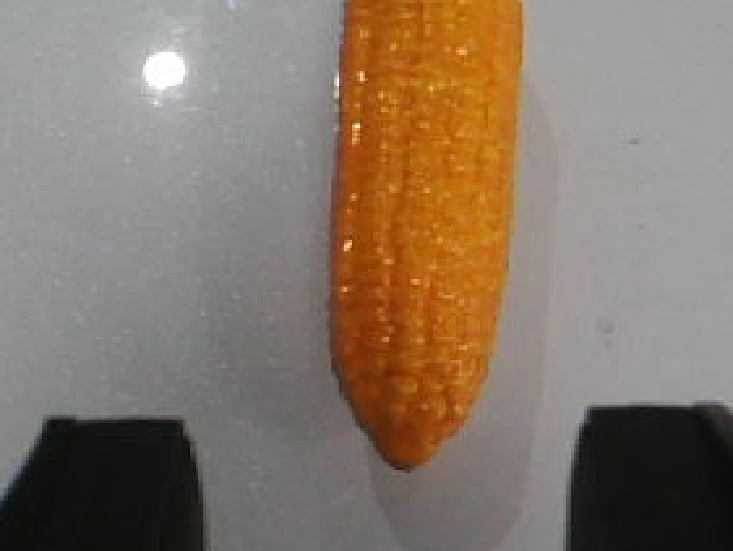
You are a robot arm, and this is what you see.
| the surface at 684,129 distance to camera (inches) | 13.3 |
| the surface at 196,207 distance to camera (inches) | 13.2 |
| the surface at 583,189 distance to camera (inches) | 13.1 |
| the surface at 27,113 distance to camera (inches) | 13.7 |
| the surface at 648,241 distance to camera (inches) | 12.9 |
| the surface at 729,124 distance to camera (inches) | 13.3 |
